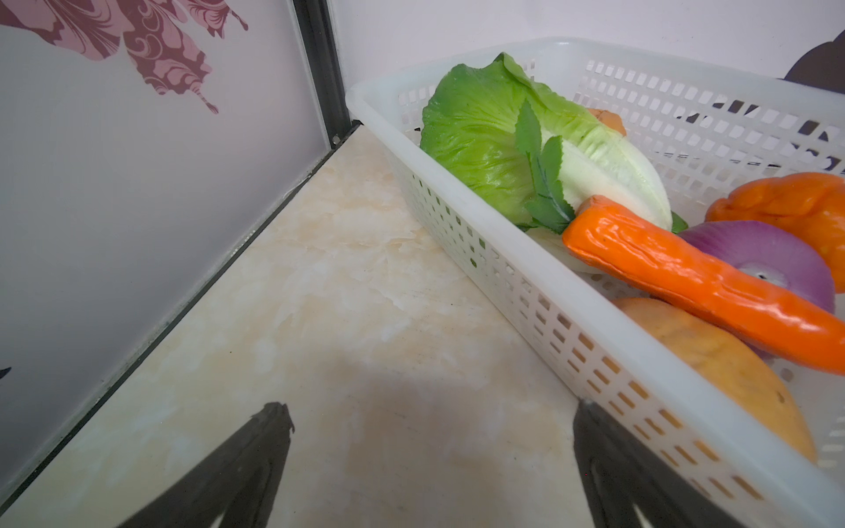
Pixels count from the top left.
find the forward offset of the white basket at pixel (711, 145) from the fingertips along the tool axis 17.6 cm
Measure the sideways offset of the cabbage from the jaws. 6.1 cm right
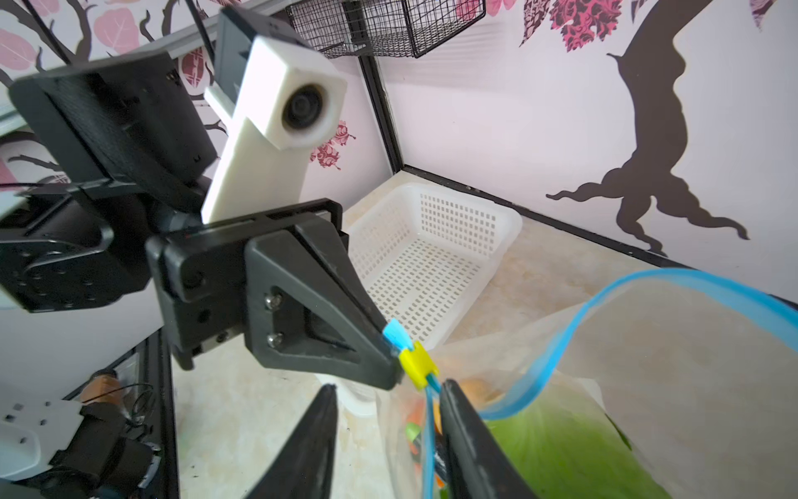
find the forward offset of the bag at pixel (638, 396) from the fingertips along the tool axis 14.3 cm
Measure the sideways offset of the bag from the jaws. 29.0 cm right
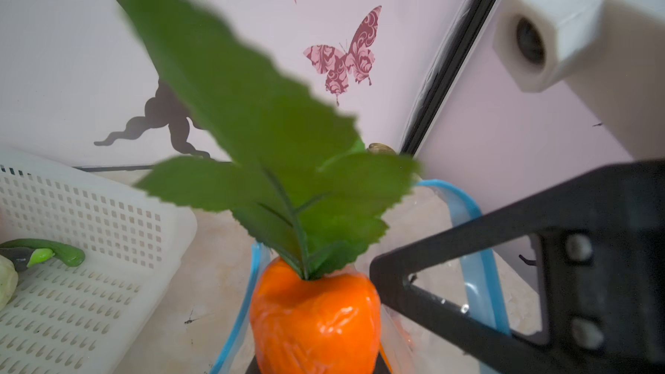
Measure the sideways offset of the carrot at pixel (315, 321) from the jaws. 0.1 cm right
